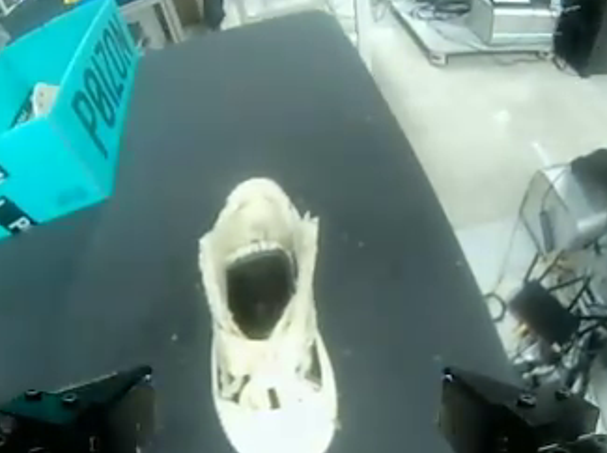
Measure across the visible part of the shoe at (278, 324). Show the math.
True size ≈ 7.3 cm
Endpoints: (214, 331), (316, 321)
Size in pixels = √((316 − 214)² + (331 − 321)²) = 102 px
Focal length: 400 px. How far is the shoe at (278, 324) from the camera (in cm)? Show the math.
Depth = focal length × true size ÷ size in pixels = 400 × 7.3 ÷ 102 = 28.6 cm
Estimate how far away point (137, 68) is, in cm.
67.2
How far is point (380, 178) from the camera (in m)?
0.433
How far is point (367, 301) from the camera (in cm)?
35.7
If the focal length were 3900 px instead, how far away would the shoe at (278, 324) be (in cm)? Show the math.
Depth = focal length × true size ÷ size in pixels = 3900 × 7.3 ÷ 102 = 279.1 cm
